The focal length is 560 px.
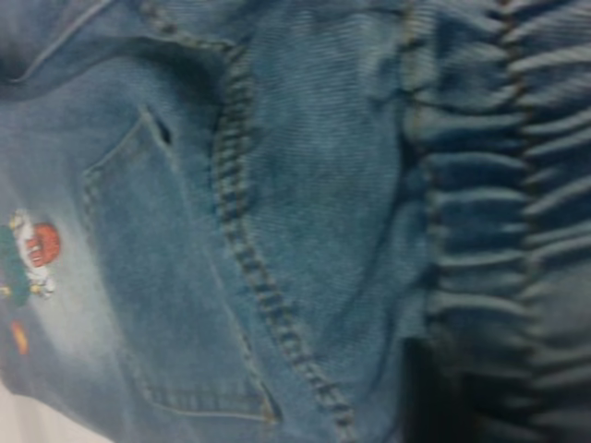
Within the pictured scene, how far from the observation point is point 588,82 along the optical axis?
11.0 cm
